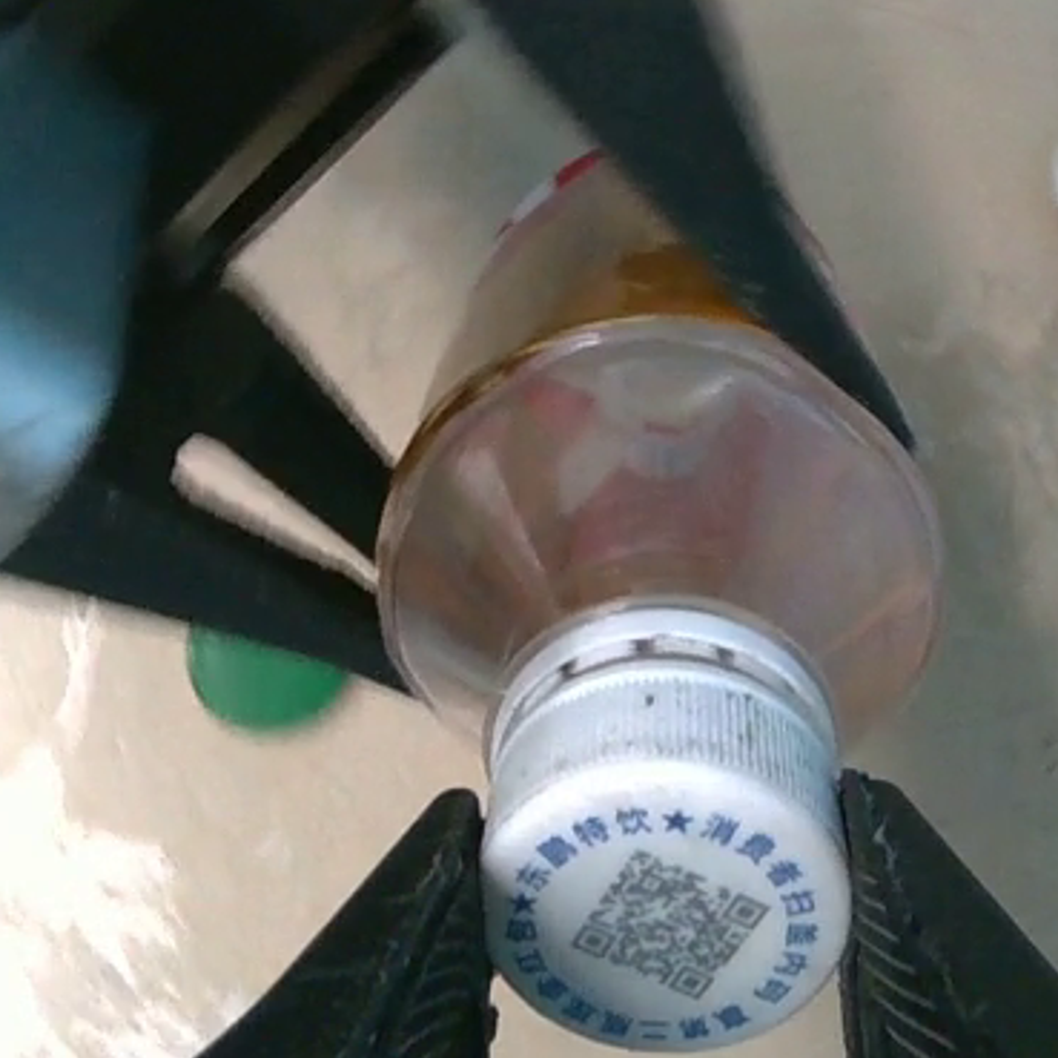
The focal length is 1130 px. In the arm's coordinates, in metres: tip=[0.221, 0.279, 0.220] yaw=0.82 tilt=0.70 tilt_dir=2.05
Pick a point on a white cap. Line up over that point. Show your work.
White cap: at (666, 861)
Going straight down, the gripper lands at: (457, 715)
Error right in the picture ≈ -0.005 m, after correcting for the viewing angle (in raw pixels, the point is right of the landing spot)
Error up in the picture ≈ 0.002 m
Picture right, in the arm's axes = (cos(yaw), sin(yaw)) = (cos(0.82), sin(0.82)) = (0.682, 0.731)
Picture up, in the arm's axes = (-sin(yaw), cos(yaw)) = (-0.731, 0.682)
Move = error right · picture right + error up · picture up = -0.005 · (0.682, 0.731) + 0.002 · (-0.731, 0.682) = (-0.005, -0.002) m
New position = tip + move = (0.221, 0.279) + (-0.005, -0.002) = (0.216, 0.277) m
Length of the move = √((-0.005)² + (-0.002)²) = 0.005 m
Lined up already (within 0.02 m)? 0.005 < 0.02, so yes
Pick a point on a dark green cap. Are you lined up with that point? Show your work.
Dark green cap: at (259, 689)
Going straight down, the gripper lands at: (457, 715)
Error right in the picture ≈ -0.051 m
Error up in the picture ≈ 0.008 m
Picture right, in the arm's axes = (cos(yaw), sin(yaw)) = (cos(0.82), sin(0.82)) = (0.682, 0.731)
Picture up, in the arm's axes = (-sin(yaw), cos(yaw)) = (-0.731, 0.682)
Move = error right · picture right + error up · picture up = -0.051 · (0.682, 0.731) + 0.008 · (-0.731, 0.682) = (-0.041, -0.032) m
New position = tip + move = (0.221, 0.279) + (-0.041, -0.032) = (0.180, 0.247) m
Length of the move = √((-0.041)² + (-0.032)²) = 0.052 m
Lined up (within 0.02 m)? 0.052 ≥ 0.02, so no
